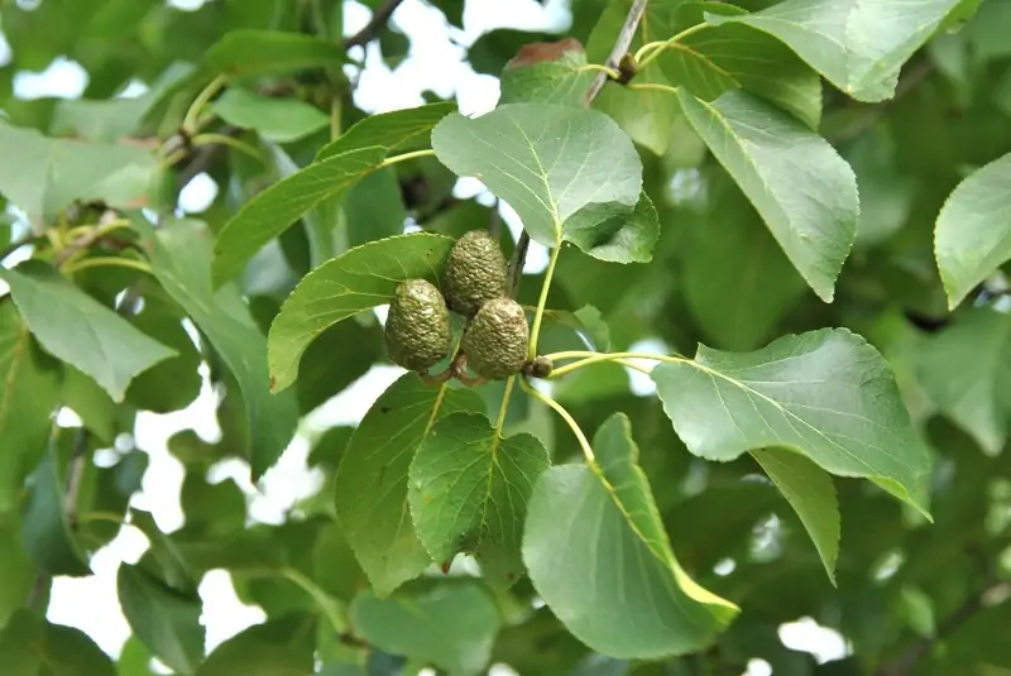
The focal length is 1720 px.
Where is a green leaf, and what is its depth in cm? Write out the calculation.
Position in the image: (799, 407)
Opposite edges: (652, 374), (925, 447)
Span in the image = √((925 − 652)² + (447 − 374)²) = 283 px
True span ≈ 7.0 cm
Depth = focal length × true span / span in the image = 1720 × 7.0 / 283 = 42.5 cm
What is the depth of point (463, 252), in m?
0.44
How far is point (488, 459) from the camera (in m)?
0.44
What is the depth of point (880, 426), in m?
0.42
